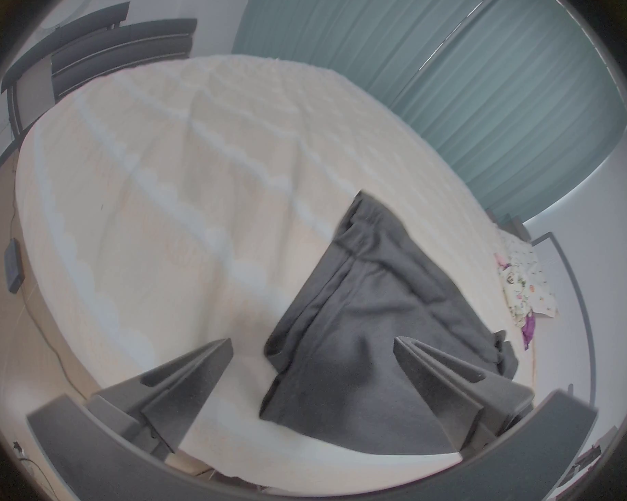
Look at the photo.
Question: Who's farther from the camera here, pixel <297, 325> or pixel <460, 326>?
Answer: pixel <460, 326>

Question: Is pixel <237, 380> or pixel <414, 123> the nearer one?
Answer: pixel <237, 380>

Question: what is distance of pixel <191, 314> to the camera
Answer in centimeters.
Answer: 8.4 centimetres

